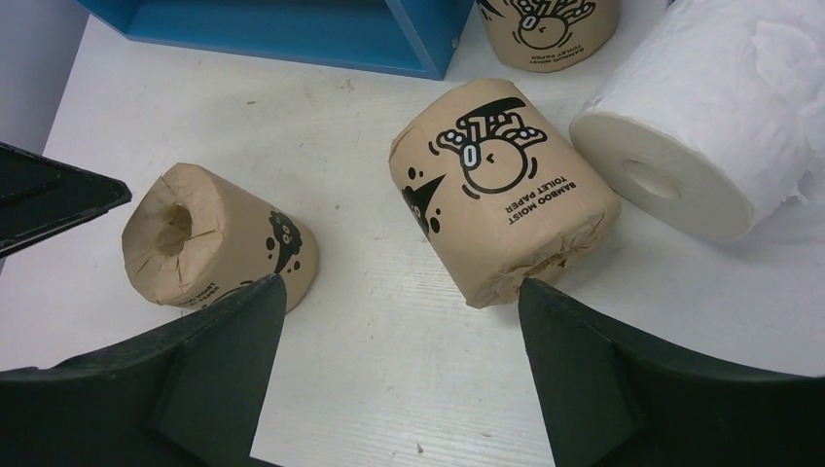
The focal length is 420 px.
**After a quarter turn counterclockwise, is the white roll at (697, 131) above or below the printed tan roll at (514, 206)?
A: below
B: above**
B

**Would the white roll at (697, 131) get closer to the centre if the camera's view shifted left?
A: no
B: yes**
A

